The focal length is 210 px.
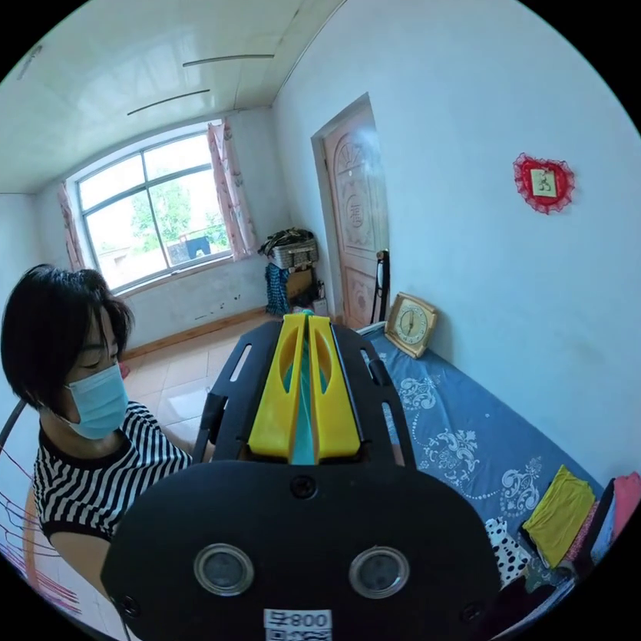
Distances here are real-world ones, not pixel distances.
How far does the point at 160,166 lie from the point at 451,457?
4.565 m

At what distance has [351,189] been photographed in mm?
1842

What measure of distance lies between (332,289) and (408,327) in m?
1.422

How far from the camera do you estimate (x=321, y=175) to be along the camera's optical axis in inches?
82.54

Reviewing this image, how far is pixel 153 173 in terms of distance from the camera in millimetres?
2207

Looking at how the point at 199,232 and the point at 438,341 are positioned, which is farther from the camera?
the point at 199,232

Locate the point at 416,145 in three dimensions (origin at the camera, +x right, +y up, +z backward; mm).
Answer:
(592, 1022, -950)

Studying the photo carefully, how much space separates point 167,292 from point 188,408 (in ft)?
6.448

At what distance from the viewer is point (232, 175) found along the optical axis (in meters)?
2.513

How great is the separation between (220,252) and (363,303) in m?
2.391

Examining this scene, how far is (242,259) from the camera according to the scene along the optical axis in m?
3.151

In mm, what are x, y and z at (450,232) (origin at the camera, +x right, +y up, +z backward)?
(735, 487, -1028)

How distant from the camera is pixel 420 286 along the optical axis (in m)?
1.392

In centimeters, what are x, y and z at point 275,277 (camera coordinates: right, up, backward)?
(-65.4, 63.8, -307.7)

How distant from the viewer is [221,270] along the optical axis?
3.086m

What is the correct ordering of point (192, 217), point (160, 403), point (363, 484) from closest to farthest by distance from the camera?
point (363, 484) < point (160, 403) < point (192, 217)

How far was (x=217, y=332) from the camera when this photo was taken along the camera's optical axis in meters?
3.335

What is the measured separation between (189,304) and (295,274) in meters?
1.814

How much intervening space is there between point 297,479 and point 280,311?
3.257m

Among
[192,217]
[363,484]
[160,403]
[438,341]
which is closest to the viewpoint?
[363,484]

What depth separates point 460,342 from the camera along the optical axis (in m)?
1.177

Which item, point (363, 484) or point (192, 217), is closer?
point (363, 484)
